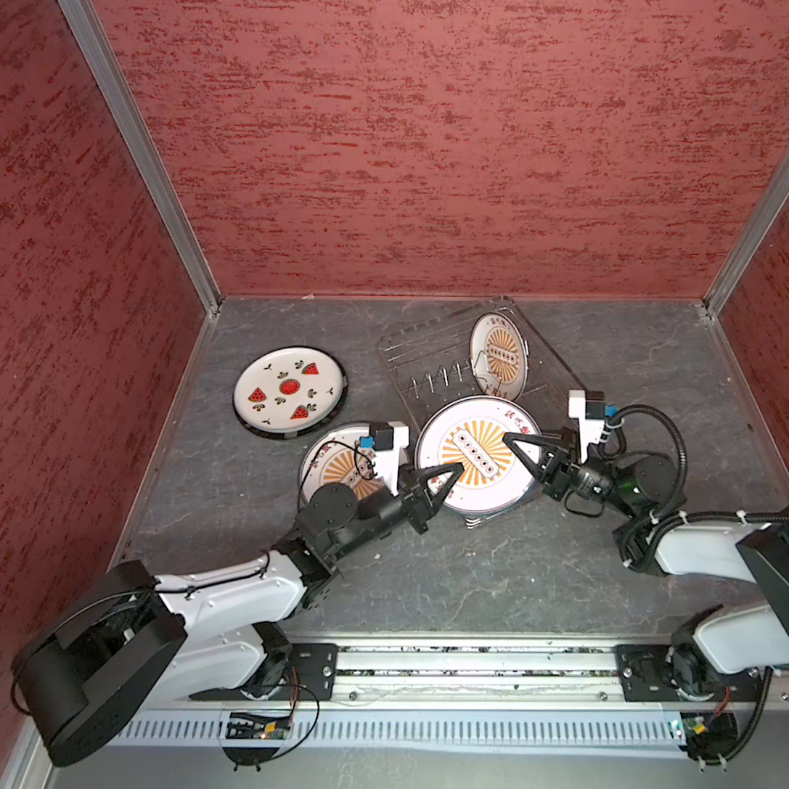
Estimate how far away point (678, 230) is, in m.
1.14
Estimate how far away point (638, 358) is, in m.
1.15
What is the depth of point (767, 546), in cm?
47.6
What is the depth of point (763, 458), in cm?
102.6
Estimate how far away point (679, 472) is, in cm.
58.0
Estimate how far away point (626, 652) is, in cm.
76.5
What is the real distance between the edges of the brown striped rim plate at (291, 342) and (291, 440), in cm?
21.6
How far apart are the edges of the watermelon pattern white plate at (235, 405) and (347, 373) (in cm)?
22.2
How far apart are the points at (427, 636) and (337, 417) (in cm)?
41.8
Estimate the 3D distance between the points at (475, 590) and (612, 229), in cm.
77.2
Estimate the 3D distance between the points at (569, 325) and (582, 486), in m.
0.56
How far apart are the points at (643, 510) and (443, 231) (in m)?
0.70
